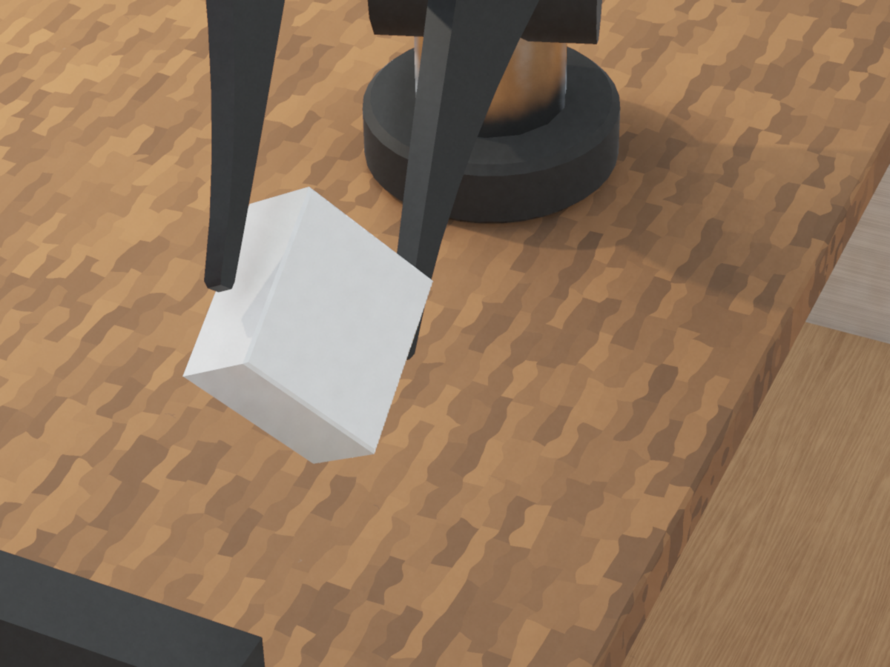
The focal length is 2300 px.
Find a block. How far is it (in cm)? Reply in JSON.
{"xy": [311, 328], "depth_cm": 57.5}
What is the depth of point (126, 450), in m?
0.99
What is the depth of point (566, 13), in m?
1.06
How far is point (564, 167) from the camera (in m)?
1.11
